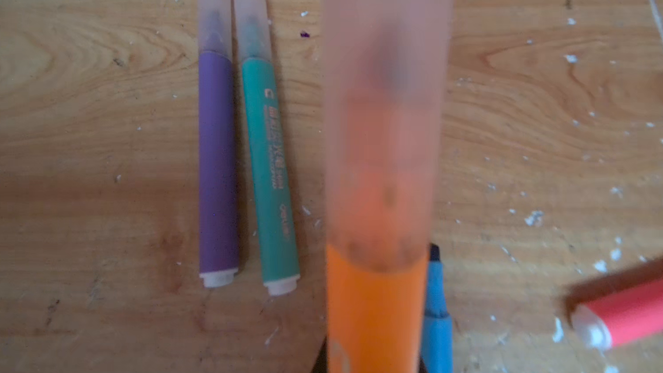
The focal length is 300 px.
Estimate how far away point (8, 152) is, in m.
0.152
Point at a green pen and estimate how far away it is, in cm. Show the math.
Pixel: (269, 175)
Endpoints: (248, 143), (282, 139)
Span in pixels = sqrt((282 - 248)**2 + (143 - 139)**2) = 34 px
True span ~ 1.5 cm
Distance = focal length * true span / span in pixels = 300 * 1.5 / 34 = 13.2 cm
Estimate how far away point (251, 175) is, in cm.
14.3
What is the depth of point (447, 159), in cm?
13.9
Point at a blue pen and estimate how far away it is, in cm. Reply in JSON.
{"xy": [437, 322], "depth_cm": 11.5}
